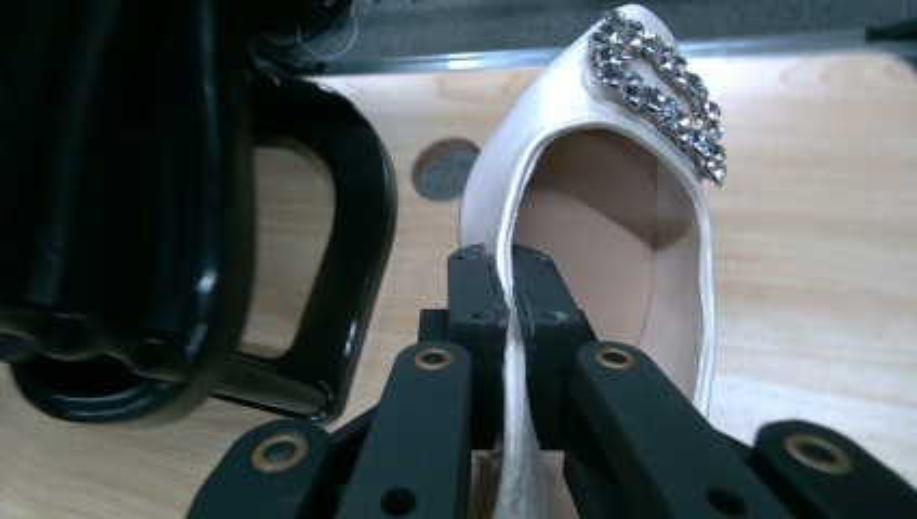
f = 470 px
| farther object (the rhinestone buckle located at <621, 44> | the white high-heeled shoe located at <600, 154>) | the white high-heeled shoe |
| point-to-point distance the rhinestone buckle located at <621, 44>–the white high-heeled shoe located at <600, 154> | 4.0 cm |
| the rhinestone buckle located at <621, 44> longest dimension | 5.1 cm |
